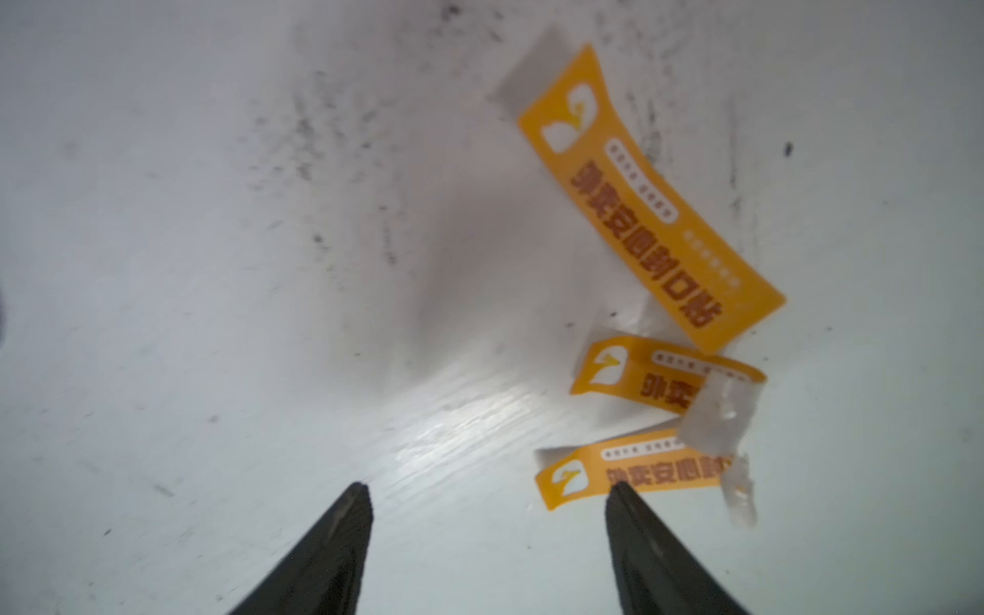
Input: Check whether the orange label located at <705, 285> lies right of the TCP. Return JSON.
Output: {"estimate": true}
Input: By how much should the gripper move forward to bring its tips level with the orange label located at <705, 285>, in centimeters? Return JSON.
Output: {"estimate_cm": 1.5}
